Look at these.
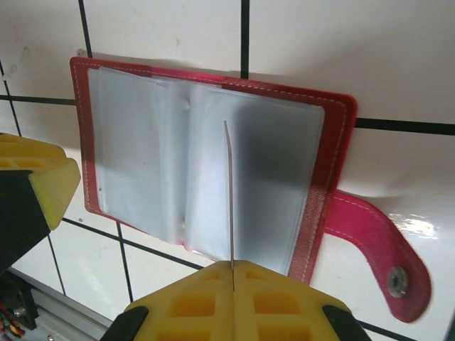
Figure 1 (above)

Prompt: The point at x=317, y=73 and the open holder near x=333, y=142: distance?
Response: 2.9 cm

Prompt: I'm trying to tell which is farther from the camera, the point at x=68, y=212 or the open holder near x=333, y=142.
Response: the point at x=68, y=212

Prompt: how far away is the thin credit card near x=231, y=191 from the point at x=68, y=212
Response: 16.5 cm

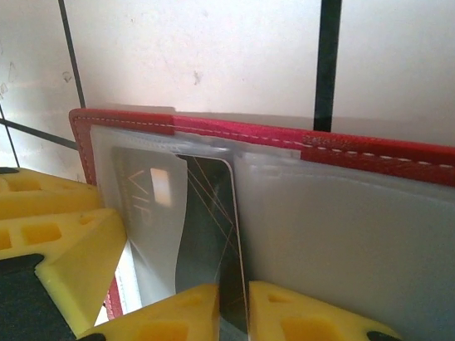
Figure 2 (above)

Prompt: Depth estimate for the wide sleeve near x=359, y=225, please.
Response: 6.7 cm

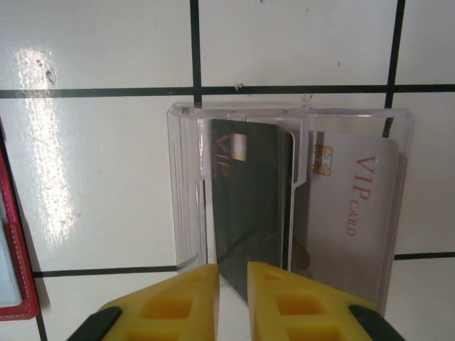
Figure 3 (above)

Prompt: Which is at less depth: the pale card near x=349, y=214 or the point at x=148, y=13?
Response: the pale card near x=349, y=214

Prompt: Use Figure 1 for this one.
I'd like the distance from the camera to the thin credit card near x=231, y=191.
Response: 14.1 cm

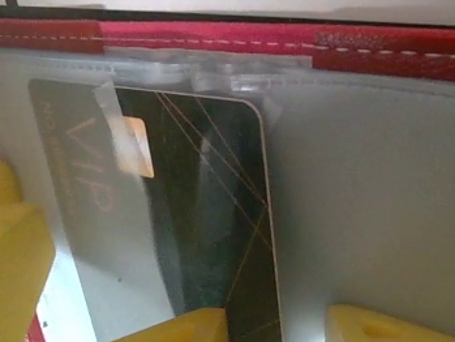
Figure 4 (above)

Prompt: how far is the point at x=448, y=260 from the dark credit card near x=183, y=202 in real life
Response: 4.6 cm

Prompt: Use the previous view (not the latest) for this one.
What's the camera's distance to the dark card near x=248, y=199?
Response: 11.4 cm

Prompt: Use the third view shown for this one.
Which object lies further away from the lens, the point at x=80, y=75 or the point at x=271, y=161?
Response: the point at x=80, y=75

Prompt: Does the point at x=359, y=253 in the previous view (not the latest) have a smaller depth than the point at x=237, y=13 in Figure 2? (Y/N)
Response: N

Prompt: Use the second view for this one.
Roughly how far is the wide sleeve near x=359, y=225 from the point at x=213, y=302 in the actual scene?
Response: 3.8 cm

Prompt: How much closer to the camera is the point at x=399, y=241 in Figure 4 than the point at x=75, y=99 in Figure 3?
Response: 6.2 cm

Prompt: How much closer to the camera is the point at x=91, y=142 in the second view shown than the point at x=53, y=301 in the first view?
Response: 18.7 cm

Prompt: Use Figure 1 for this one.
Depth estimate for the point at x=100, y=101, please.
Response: 16.4 cm

